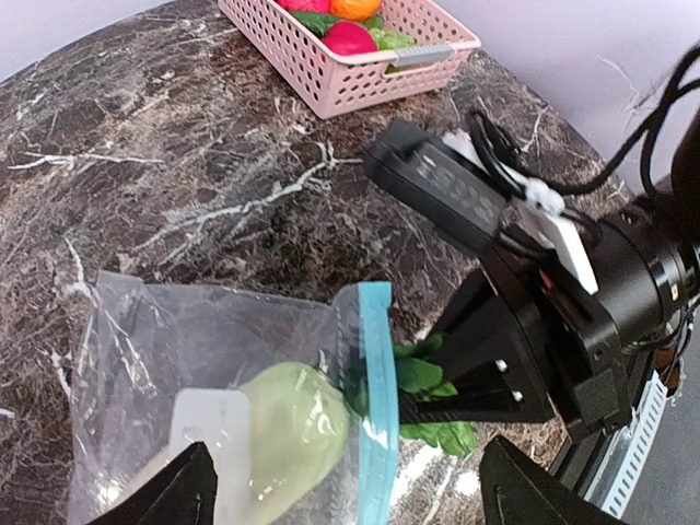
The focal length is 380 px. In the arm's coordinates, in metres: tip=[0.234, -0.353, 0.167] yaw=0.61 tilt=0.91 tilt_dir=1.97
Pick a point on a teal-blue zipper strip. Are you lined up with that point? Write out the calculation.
Teal-blue zipper strip: at (380, 429)
Going straight down, the gripper lands at: (311, 453)
Gap right in the image ≈ 0.027 m
Gap up in the image ≈ 0.011 m
Image right, in the arm's axes = (cos(yaw), sin(yaw)) = (cos(0.61), sin(0.61)) = (0.820, 0.573)
Image up, in the arm's axes = (-sin(yaw), cos(yaw)) = (-0.573, 0.820)
Move = gap right × image right + gap up × image up = 0.027 × (0.820, 0.573) + 0.011 × (-0.573, 0.820) = (0.016, 0.024) m
Goal = tip + move = (0.234, -0.353) + (0.016, 0.024) = (0.250, -0.329) m
Distance to move = √(0.016² + 0.024²) = 0.029 m
Lined up (within 0.02 m)? 0.029 ≥ 0.02, so no
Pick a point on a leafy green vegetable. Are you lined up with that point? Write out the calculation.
Leafy green vegetable: at (319, 22)
Going straight down, the gripper lands at: (311, 453)
Gap right in the image ≈ 0.000 m
Gap up in the image ≈ 0.386 m
Image right, in the arm's axes = (cos(yaw), sin(yaw)) = (cos(0.61), sin(0.61)) = (0.820, 0.573)
Image up, in the arm's axes = (-sin(yaw), cos(yaw)) = (-0.573, 0.820)
Move = gap right × image right + gap up × image up = 0.000 × (0.820, 0.573) + 0.386 × (-0.573, 0.820) = (-0.221, 0.317) m
Goal = tip + move = (0.234, -0.353) + (-0.221, 0.317) = (0.013, -0.036) m
Distance to move = √((-0.221)² + 0.317²) = 0.386 m
Lined up (within 0.02 m)? 0.386 ≥ 0.02, so no
